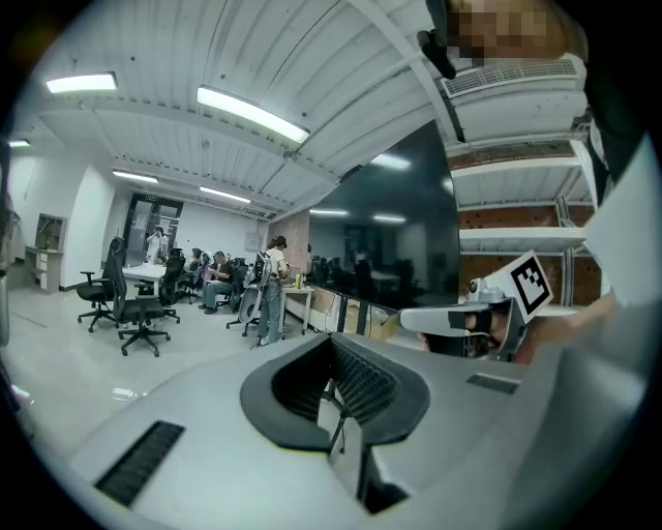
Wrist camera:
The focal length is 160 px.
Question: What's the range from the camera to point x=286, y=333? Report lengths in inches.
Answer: Its depth is about 91.6 in.

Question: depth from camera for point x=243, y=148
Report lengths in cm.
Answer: Depth: 200.9 cm.

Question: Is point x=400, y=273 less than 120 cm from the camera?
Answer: yes

